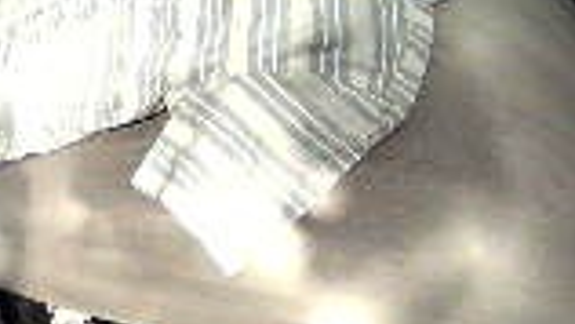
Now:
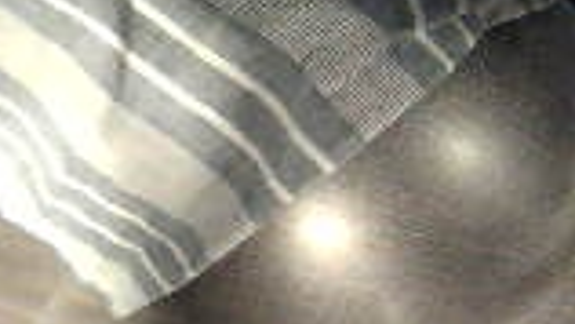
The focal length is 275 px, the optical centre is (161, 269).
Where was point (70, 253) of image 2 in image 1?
[210, 241]
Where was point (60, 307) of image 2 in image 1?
[181, 285]
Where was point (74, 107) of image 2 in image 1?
[230, 180]
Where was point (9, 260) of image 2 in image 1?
[159, 253]
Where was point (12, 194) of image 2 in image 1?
[187, 212]
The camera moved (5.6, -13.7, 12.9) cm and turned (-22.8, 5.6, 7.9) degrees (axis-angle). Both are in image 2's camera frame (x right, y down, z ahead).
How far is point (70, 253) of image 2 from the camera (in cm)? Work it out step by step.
Same point in image 1: (210, 241)
Lens distortion: small
Without the rotation = (210, 241) rotated by (22.8, -5.6, -7.9) degrees = (174, 115)
Parallax in y = 115 − 253 = -138 px
Pixels from centre = 115 − 269 = -154 px
Depth = (focal length × move down − pixels from centre × move ahead) / parallax = (275 × (-13.7) − (-154) × 12.9) / (-138) = (-3767.5 − (-1986.6)) / (-138) = -1780.9 / (-138) = 12.9 cm
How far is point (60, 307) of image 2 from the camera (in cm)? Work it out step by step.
Same point in image 1: (181, 285)
Lens distortion: small
Without the rotation = (181, 285) rotated by (22.8, -5.6, -7.9) degrees = (148, 171)
Parallax in y = 171 − 307 = -136 px
Pixels from centre = 171 − 269 = -98 px
Depth = (focal length × move down − pixels from centre × move ahead) / parallax = (275 × (-13.7) − (-98) × 12.9) / (-136) = (-3767.5 − (-1264.2)) / (-136) = -2503.3 / (-136) = 18.4 cm
